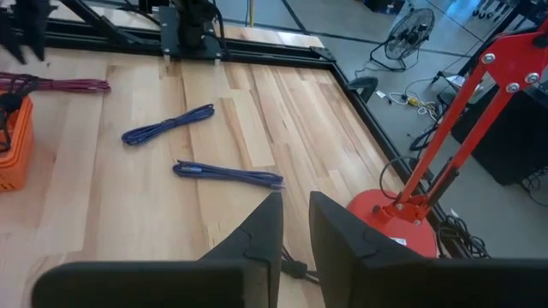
Looking through the camera, the orange bin at 15,157 is about three hundred millimetres away.
Relative to the gripper, the orange bin at 15,157 is on the left.
